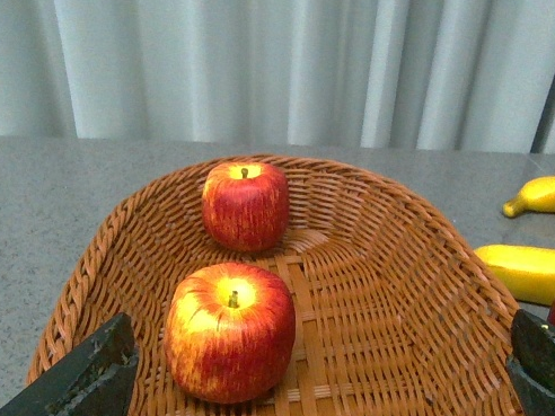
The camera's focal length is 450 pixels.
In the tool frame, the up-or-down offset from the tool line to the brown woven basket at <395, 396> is 13.6 centimetres down.
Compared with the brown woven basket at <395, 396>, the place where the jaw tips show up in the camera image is higher.
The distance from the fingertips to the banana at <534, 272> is 29.6 centimetres.
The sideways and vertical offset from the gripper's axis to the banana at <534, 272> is 18.5 centimetres right and 12.9 centimetres down.
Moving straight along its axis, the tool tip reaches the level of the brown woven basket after 8.8 centimetres.
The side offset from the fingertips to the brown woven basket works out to 5.8 centimetres right.
